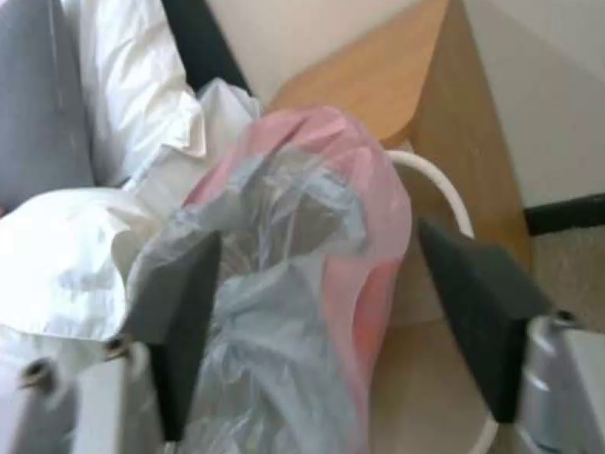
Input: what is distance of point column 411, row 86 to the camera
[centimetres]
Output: Roughly 45.3 centimetres.
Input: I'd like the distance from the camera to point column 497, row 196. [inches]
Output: The camera is 25.0 inches from point column 497, row 196.
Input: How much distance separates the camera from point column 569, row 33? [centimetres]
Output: 58.8 centimetres or so.
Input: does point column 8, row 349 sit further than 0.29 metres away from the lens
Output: yep
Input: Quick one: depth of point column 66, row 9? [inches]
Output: About 28.0 inches.
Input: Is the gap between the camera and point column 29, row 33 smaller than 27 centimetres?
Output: nope
